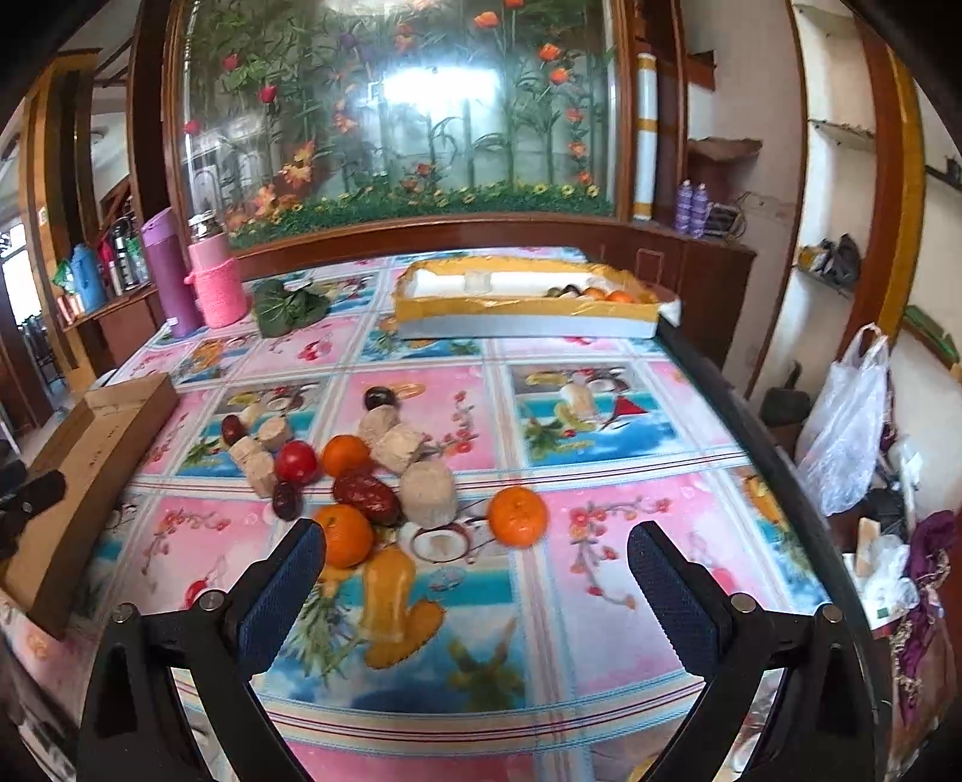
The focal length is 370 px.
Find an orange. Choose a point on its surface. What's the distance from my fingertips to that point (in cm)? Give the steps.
Where the fingertips would meet: at (478, 516), depth ≈ 12.9 cm
Orange: at (516, 511), depth ≈ 18.5 cm
Ahead = object depth - fingertip depth = 18.5 - 12.9 = 5.6 cm
Right of the fingertips ≈ 2.0 cm
Down from the fingertips ≈ 1.3 cm
Total distance = √(ahead² + right² + down²) = √(5.6² + 2.0² + 1.3²) = 6.1 cm
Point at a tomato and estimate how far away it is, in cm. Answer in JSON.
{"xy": [295, 462], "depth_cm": 21.8}
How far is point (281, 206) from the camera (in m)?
1.11
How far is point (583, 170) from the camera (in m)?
1.17
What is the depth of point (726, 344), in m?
1.38
